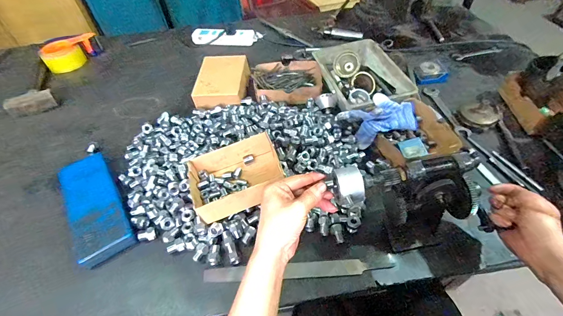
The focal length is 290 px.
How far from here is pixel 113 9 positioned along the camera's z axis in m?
2.030

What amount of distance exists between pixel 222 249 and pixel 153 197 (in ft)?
0.586

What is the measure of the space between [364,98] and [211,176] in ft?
1.284

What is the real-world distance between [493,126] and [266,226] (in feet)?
1.955

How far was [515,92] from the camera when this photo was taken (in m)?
0.672

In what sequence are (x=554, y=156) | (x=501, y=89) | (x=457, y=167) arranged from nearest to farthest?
(x=457, y=167) → (x=554, y=156) → (x=501, y=89)

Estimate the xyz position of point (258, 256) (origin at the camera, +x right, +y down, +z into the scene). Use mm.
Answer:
(-25, 108, 313)

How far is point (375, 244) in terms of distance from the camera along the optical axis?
490 mm

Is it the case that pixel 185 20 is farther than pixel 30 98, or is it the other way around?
pixel 185 20

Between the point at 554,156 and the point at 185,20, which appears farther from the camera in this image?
the point at 185,20

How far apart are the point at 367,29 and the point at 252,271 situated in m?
0.963

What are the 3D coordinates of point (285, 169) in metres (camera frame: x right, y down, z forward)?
(0.007, 0.023, 0.561)

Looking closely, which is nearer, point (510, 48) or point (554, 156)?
point (554, 156)

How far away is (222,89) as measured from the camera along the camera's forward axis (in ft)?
2.305

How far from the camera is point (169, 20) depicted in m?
2.058

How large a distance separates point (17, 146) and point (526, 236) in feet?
3.377

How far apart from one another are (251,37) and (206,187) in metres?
0.624

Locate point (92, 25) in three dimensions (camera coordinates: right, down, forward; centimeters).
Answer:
(-148.4, -104.5, 225.0)

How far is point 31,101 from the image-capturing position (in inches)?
30.65

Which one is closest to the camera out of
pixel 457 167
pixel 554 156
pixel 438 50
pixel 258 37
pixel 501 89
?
pixel 457 167

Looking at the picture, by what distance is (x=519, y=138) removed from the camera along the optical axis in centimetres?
61.6

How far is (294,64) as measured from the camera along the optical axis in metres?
0.787

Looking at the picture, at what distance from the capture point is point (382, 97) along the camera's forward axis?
1.940 feet
